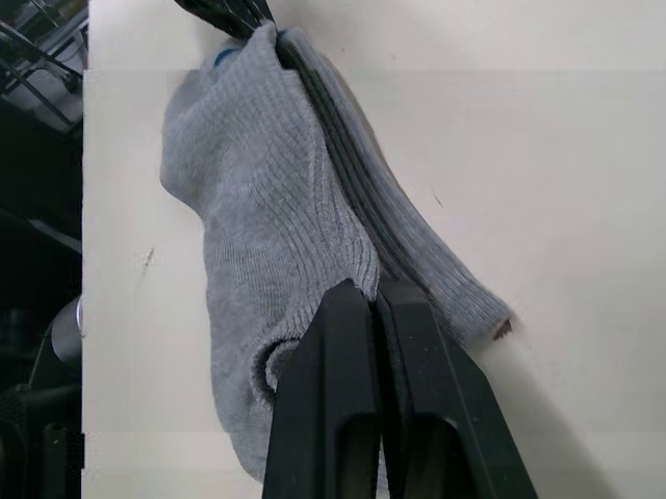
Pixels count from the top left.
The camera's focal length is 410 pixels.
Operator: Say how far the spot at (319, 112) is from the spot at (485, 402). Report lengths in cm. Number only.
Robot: 10.5
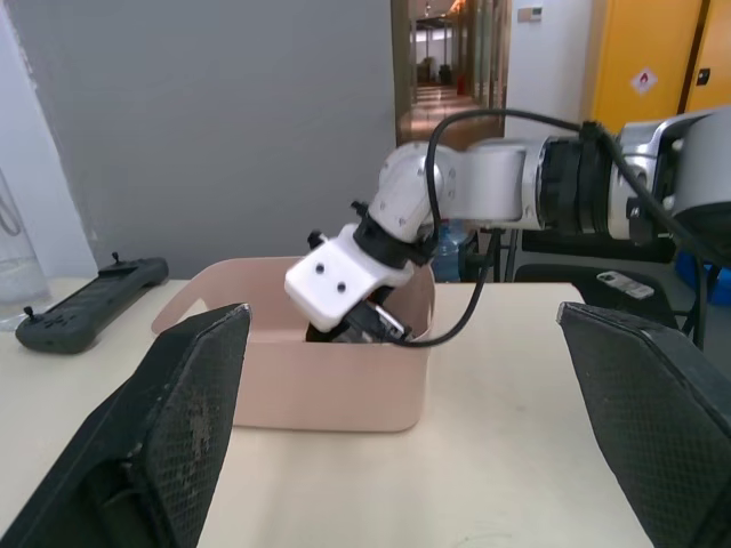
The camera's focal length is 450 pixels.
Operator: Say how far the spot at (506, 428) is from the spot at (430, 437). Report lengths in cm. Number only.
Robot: 6.3
